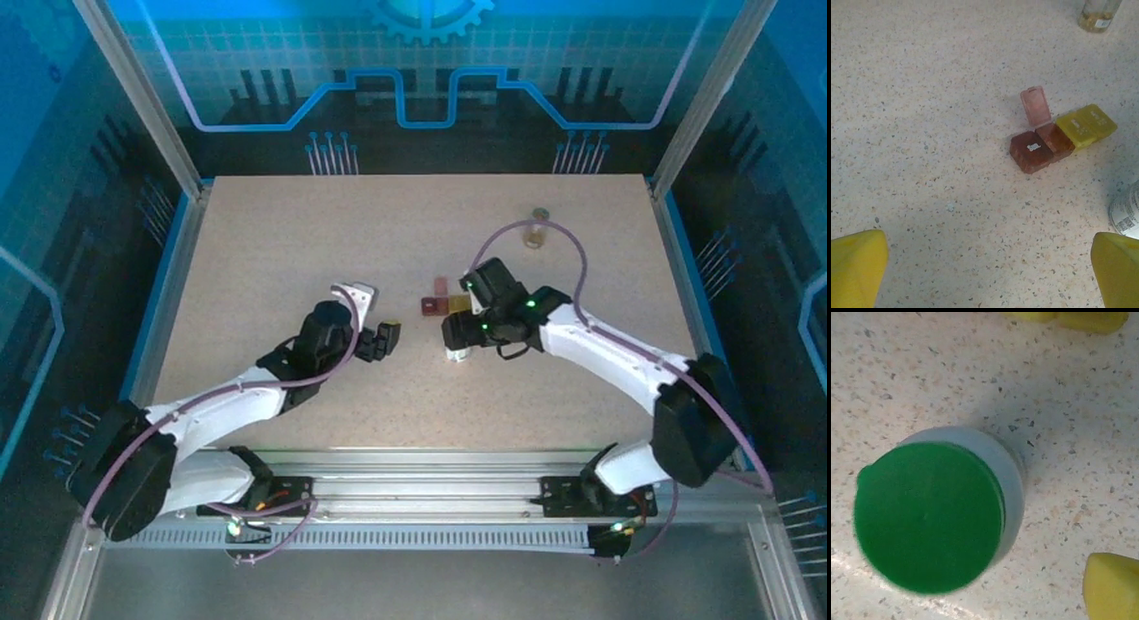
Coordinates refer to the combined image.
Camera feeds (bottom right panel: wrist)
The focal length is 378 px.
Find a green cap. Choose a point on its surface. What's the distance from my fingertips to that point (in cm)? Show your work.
Where the fingertips would meet: pixel (948, 573), depth ~ 9.3 cm
Green cap: pixel (929, 518), depth ~ 9.5 cm
Ahead = object depth - fingertip depth = 9.5 - 9.3 = 0.2 cm
Right of the fingertips ~ -0.5 cm
Down from the fingertips ~ -1.3 cm
Straight-line distance = sqrt(ahead**2 + right**2 + down**2) = sqrt(0.2**2 + (-0.5)**2 + (-1.3)**2) = 1.4 cm
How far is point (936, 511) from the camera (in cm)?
9.4
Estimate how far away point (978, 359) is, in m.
0.20
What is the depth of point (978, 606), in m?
0.20
